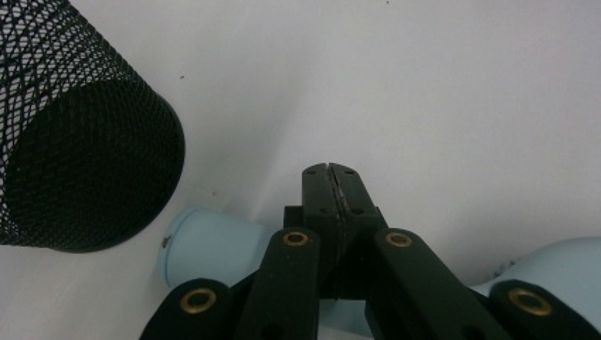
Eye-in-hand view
Q: Quick one: point 330,21 or point 476,148, which is farther out from the camera? Answer in JSON.
A: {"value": "point 330,21"}
Q: How much distance lies between point 308,61 and point 330,21, point to point, in inches? Answer in JSON.
A: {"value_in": 1.0}
Q: What distance separates point 284,112 from the camera, in inches? Answer in JSON.
A: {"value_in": 5.8}
Q: Point 102,89 vs point 308,61: is the first one farther from the camera? Answer in JSON.
A: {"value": false}
